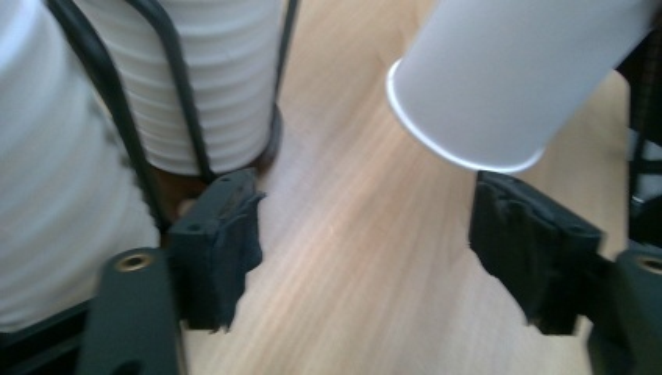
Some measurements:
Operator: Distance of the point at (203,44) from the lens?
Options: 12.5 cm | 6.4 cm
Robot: 12.5 cm
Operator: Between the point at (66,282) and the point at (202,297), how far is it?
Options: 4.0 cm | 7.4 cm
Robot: 7.4 cm
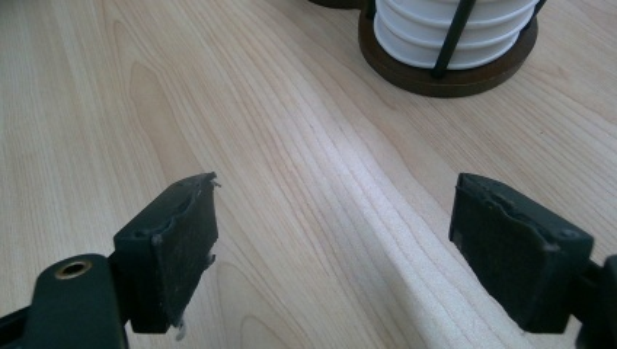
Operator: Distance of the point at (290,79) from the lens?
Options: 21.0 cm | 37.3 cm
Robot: 21.0 cm
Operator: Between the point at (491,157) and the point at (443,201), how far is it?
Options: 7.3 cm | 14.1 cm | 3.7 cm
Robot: 3.7 cm
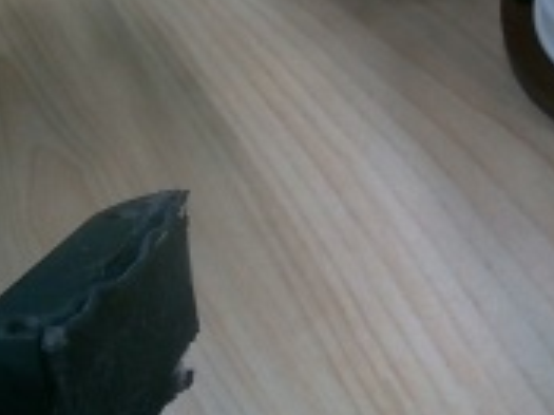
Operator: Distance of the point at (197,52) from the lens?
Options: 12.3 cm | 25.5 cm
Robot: 25.5 cm
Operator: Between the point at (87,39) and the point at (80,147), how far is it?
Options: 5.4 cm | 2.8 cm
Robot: 5.4 cm
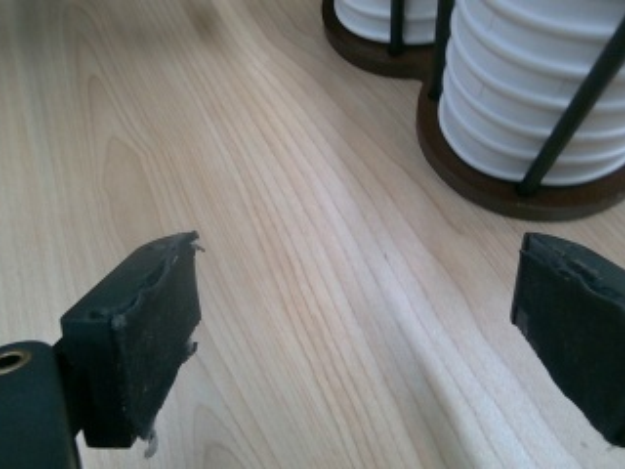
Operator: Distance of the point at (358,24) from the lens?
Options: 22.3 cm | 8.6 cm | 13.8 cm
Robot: 22.3 cm
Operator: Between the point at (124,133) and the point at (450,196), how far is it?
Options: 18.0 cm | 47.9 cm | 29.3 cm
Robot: 18.0 cm
